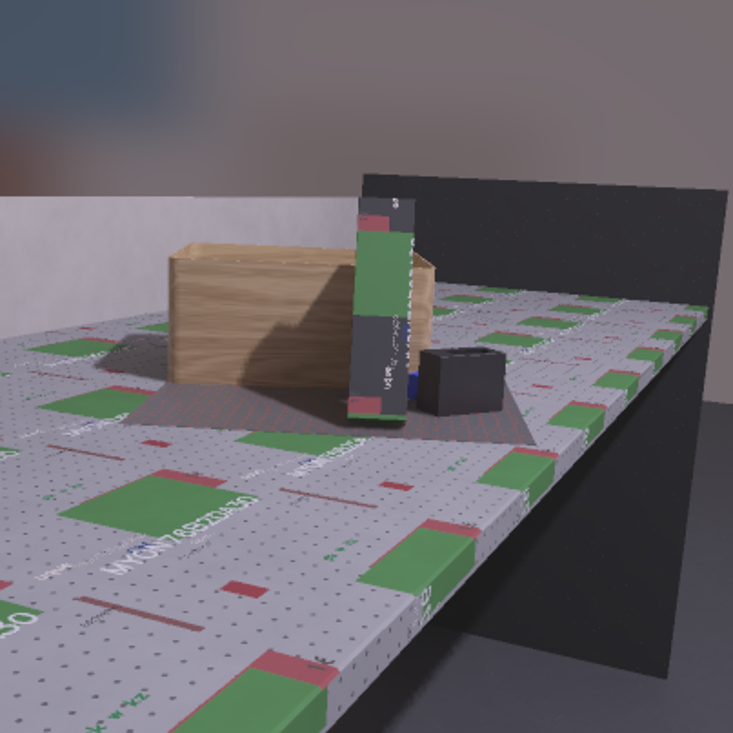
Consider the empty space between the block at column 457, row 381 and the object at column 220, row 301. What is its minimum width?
approximately 7.3 cm

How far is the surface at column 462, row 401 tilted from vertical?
approximately 0°

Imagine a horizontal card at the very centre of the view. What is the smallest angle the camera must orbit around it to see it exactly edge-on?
approximately 11°

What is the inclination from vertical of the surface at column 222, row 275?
approximately 0°

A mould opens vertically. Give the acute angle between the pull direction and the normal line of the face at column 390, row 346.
approximately 65°

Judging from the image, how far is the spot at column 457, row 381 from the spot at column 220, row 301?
approximately 28.0 cm

